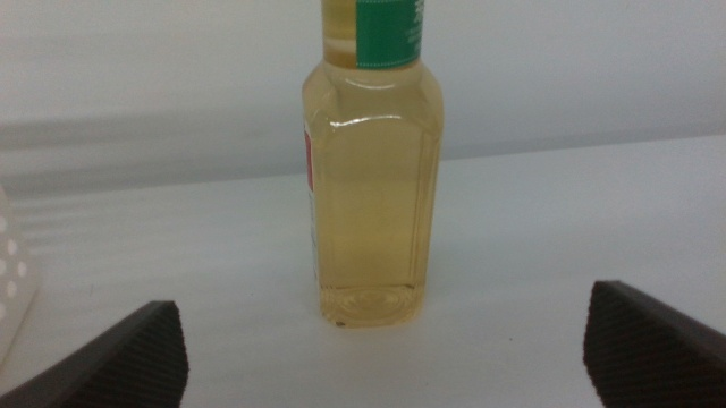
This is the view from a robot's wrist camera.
Question: Is the dustbin near 9,282 left or right of the gripper, and by how much, in inches? No need to be exact.
Answer: About 8in left, I think.

Question: If the hand keeps moving straight where it points, how far until the fingertips are level with the dustbin near 9,282, in inches? No need to be exact.
Answer: Roughly 6in.

